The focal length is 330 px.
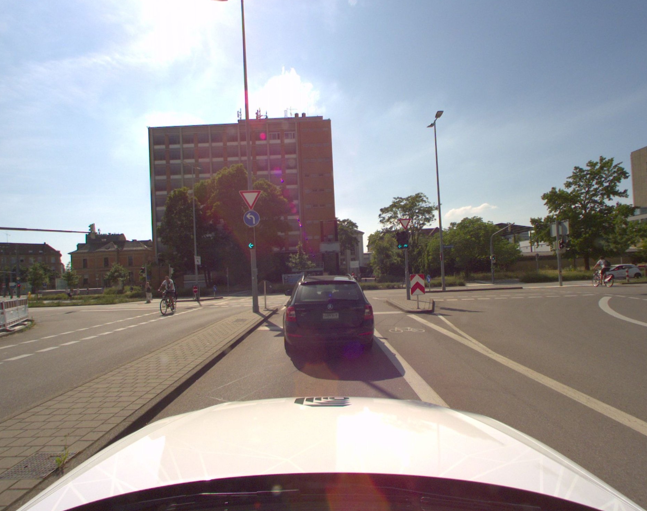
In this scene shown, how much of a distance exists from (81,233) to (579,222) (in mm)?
56438

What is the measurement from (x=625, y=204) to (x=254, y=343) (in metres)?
51.5

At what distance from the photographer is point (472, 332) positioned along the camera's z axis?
8100 millimetres

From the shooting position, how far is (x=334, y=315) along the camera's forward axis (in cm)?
562

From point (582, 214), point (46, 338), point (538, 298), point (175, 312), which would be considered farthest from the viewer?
point (582, 214)

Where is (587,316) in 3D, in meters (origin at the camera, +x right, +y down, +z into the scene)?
(7.80, 1.79, 10.01)

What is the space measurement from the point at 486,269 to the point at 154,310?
46576 mm

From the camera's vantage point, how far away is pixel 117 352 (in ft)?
22.6

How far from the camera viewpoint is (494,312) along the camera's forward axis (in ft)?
37.0

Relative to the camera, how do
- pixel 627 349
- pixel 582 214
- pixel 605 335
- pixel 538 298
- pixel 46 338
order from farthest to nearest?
pixel 582 214
pixel 538 298
pixel 46 338
pixel 605 335
pixel 627 349

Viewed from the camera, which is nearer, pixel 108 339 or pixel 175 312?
pixel 108 339

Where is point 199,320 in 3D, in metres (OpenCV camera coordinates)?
(-4.44, 2.27, 11.70)

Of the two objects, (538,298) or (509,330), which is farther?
(538,298)

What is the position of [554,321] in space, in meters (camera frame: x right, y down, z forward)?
(6.42, 1.81, 9.38)

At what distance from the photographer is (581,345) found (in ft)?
21.2

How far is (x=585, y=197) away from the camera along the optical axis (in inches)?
1848

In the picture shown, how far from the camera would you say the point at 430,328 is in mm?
8638

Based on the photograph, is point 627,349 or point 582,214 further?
point 582,214

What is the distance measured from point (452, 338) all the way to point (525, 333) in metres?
1.88

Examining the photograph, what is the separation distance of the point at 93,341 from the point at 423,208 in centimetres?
6591

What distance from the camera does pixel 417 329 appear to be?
28.1 ft

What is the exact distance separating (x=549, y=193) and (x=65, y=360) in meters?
55.0

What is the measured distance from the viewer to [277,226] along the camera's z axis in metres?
58.7
